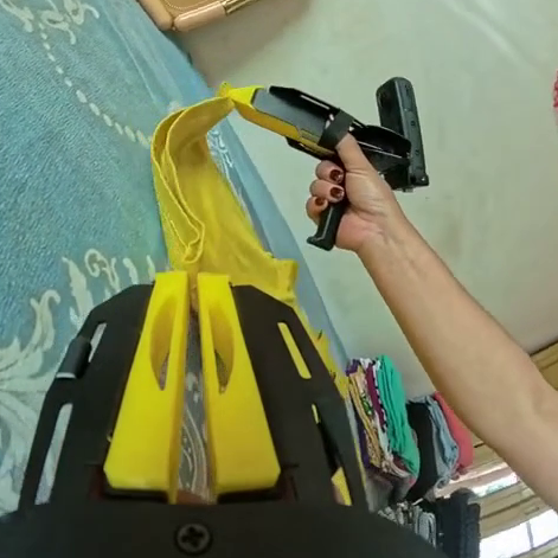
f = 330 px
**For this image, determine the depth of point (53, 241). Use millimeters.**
Roughly 183 mm from the viewpoint.

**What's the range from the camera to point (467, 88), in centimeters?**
93.0 cm, roughly.

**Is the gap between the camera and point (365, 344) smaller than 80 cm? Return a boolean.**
False

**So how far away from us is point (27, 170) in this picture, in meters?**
I'd estimate 0.174 m.

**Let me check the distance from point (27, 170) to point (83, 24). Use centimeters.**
About 29.8 cm apart.

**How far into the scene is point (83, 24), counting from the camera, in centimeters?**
The camera is 30.4 cm from point (83, 24).

